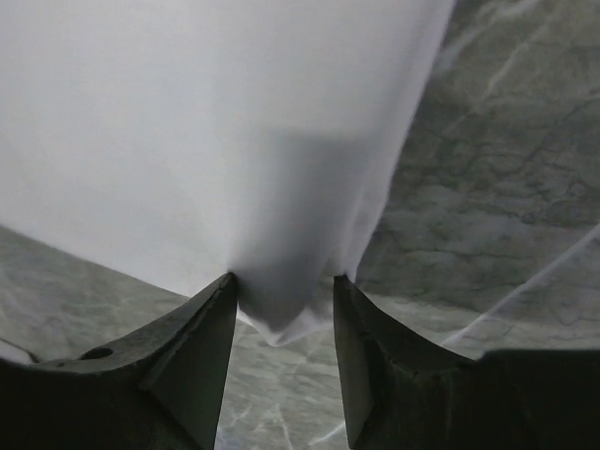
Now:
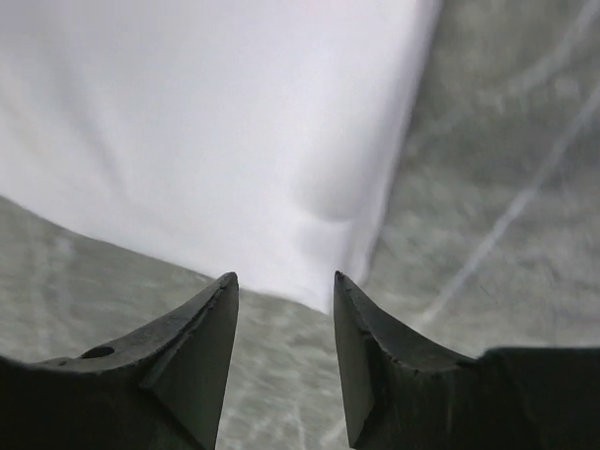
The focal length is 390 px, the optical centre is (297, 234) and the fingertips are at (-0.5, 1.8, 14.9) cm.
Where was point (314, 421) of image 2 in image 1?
[298, 423]
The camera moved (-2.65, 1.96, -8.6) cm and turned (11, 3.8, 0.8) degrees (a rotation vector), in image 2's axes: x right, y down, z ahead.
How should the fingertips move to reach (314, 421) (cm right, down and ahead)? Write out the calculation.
Match in image 1: (298, 423)
Lens distortion: small
With the camera's turn undone = (298, 423) rotated by (-11, -3.8, -0.8) degrees = (274, 527)
Parallax in y = 527 - 421 = 106 px
Pixels from centre = 527 - 234 = 293 px
Depth = (focal length * move down - pixels from centre * move ahead) / parallax = (390 * 1.96 - 293 * (-8.6)) / 106 = (764.4 - (-2519.8)) / 106 = 3284.2 / 106 = 31.0 cm
Right of the camera ~ 1.3 cm
Down from the camera ~ 15.0 cm
From the fingertips = (right, down, depth) - fingertips = (1.3, 15.0, 31.0) - (-0.5, 1.8, 14.9) = (1.8, 13.2, 16.1) cm
Between the fingers? no
